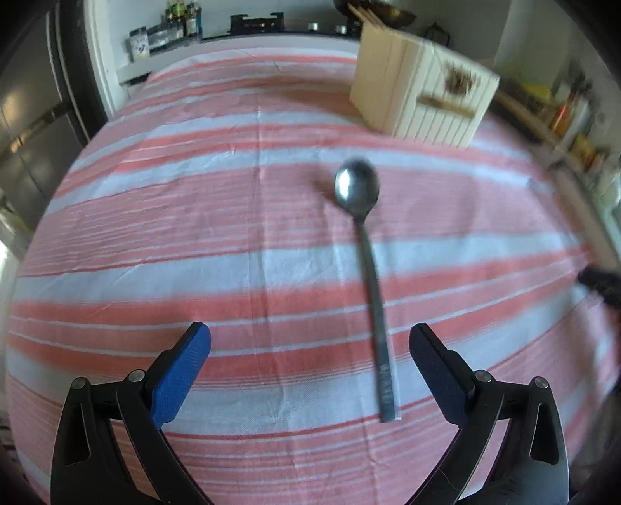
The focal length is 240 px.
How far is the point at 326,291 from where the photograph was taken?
0.457 ft

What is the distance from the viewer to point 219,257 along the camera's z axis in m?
0.145

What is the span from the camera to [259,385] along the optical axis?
10.8cm

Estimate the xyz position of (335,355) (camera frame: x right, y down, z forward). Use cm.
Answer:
(1.4, 5.2, 12.0)

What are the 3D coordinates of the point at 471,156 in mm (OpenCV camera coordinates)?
(225, -139, 253)

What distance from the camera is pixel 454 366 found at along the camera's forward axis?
68mm

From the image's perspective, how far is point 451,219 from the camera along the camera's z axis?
18.2 cm

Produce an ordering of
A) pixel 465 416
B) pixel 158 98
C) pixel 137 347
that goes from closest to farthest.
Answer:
1. pixel 465 416
2. pixel 137 347
3. pixel 158 98

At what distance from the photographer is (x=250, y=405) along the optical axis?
0.334 ft

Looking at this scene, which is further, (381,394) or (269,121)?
(269,121)

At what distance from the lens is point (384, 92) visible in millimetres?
206

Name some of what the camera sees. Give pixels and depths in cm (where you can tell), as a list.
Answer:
- box [422,101]: 19.8 cm
- dark fridge [27,116]
- steel spoon [369,272]: 14.9 cm

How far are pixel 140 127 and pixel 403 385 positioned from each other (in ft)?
1.284

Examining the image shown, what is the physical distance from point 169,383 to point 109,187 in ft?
0.712

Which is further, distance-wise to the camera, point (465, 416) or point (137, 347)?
point (137, 347)

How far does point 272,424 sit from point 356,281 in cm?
9.5

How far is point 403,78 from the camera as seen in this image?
0.583 feet

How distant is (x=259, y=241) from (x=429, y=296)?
11.8cm
